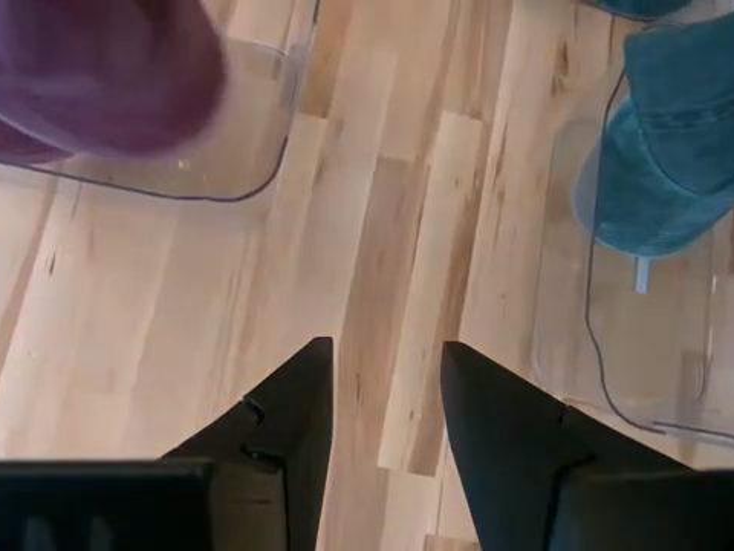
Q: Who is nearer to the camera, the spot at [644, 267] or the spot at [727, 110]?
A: spot at [727, 110]
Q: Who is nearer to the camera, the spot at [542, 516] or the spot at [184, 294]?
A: spot at [542, 516]
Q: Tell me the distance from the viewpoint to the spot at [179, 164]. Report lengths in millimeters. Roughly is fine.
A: 374
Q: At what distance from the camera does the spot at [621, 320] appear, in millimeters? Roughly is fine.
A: 404
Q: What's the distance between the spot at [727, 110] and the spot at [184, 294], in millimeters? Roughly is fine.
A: 360
